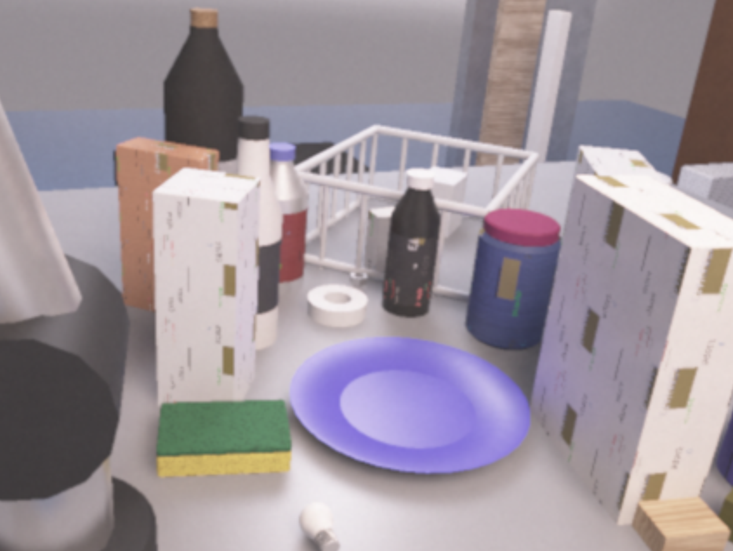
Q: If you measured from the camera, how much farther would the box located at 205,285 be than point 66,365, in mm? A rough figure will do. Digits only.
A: 245
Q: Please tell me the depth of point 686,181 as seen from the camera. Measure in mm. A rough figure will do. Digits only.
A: 2133
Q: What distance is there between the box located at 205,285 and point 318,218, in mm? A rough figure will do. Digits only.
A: 460
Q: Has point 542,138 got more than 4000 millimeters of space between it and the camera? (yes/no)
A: No
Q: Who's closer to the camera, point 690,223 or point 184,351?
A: point 690,223
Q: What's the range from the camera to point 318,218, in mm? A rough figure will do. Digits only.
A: 1080
